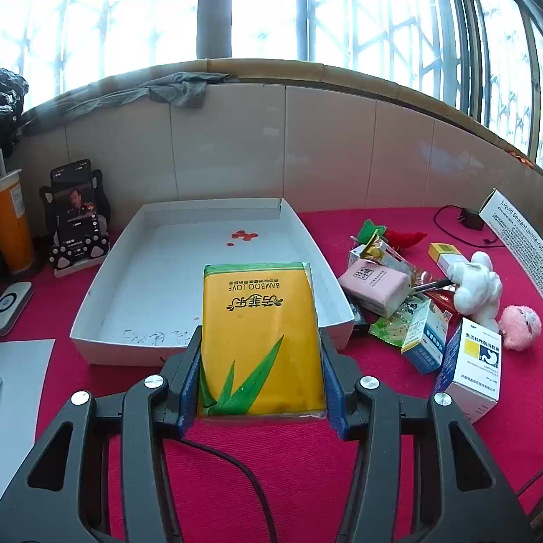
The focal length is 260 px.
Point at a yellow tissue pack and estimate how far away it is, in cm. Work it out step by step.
Pixel: (258, 334)
Edges: (201, 341), (318, 338)
Span in the image = √((318 - 201)² + (341 - 338)²) = 117 px
Actual span ≈ 4.6 cm
Depth = focal length × actual span / span in the image = 260 × 4.6 / 117 = 10.2 cm
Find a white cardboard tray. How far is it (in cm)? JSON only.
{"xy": [138, 267], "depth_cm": 32.6}
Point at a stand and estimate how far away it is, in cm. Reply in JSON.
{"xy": [99, 246], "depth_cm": 32.6}
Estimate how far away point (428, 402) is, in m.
0.065
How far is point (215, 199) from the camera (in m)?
0.451
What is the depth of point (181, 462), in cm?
14.0
